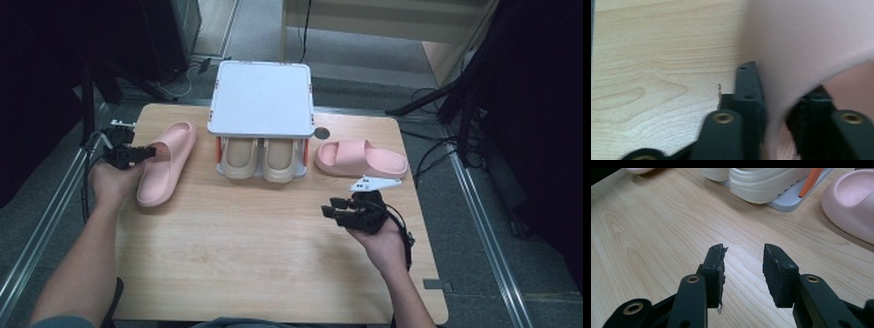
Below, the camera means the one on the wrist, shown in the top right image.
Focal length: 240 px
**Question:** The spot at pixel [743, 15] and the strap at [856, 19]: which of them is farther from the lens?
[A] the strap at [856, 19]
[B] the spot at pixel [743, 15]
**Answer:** [B]

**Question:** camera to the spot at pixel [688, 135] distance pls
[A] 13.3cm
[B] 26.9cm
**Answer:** [A]

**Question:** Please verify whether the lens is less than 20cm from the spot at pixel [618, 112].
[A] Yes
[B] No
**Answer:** [A]

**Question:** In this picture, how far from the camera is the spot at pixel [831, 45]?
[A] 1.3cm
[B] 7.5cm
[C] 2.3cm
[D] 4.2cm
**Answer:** [B]

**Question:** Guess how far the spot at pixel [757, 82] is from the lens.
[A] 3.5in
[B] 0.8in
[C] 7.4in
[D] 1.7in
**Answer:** [A]

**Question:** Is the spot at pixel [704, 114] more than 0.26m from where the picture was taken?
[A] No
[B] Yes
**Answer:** [A]

